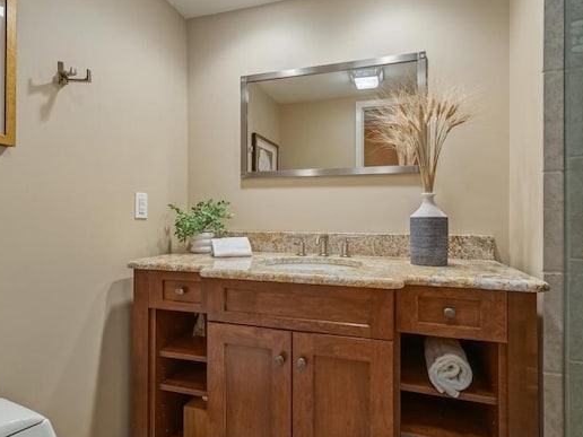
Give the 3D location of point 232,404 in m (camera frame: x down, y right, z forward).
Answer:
(0.69, -0.22, 1.26)

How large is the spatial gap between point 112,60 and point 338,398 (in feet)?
5.42

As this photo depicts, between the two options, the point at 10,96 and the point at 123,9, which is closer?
the point at 10,96

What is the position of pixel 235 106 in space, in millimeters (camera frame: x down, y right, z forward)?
(-636, -318, 1923)

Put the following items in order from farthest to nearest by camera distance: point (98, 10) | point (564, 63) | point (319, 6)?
point (319, 6)
point (98, 10)
point (564, 63)

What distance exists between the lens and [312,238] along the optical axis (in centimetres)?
176

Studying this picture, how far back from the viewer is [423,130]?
137cm

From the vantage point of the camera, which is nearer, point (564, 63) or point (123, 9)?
point (564, 63)

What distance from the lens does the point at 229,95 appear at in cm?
193

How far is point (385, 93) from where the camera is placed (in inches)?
64.7

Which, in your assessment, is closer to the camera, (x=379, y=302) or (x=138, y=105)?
(x=379, y=302)

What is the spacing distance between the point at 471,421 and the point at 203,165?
5.72 feet

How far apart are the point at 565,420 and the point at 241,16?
228 cm

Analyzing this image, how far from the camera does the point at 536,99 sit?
3.80 ft

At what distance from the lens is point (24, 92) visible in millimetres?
1143

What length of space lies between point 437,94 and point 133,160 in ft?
4.76

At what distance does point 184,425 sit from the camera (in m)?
1.52

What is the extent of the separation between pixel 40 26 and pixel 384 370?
1659 mm

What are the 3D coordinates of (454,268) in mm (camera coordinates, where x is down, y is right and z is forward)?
(188, 616, 1274)

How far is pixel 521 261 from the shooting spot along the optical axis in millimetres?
1325

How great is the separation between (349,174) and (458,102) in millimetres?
571

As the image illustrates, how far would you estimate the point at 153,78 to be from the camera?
174cm

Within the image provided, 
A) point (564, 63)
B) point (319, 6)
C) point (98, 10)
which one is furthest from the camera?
point (319, 6)
